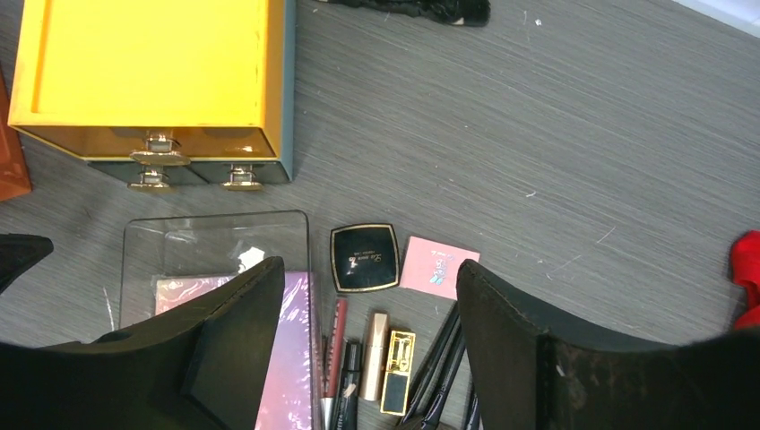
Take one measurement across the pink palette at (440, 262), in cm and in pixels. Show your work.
True span ~ 5.0 cm
Opposite edges: (432, 293), (445, 245)
Apparent span = sqrt((445 - 432)**2 + (293 - 245)**2) = 50 px
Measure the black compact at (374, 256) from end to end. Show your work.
True span ~ 6.5 cm
Opposite edges: (331, 260), (398, 255)
Apparent span = sqrt((398 - 331)**2 + (260 - 255)**2) = 67 px
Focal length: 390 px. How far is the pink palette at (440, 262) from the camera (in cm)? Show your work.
Depth = focal length * true span / apparent span = 390 * 5.0 / 50 = 39.0 cm
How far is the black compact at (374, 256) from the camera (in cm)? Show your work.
Depth = focal length * true span / apparent span = 390 * 6.5 / 67 = 37.8 cm
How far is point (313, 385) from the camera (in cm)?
34.6
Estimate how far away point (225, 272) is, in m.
0.38
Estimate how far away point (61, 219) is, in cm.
38.0
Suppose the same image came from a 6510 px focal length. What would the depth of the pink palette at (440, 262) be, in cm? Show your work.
Depth = focal length * true span / apparent span = 6510 * 5.0 / 50 = 651.0 cm
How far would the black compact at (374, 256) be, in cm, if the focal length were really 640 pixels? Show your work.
Depth = focal length * true span / apparent span = 640 * 6.5 / 67 = 62.1 cm
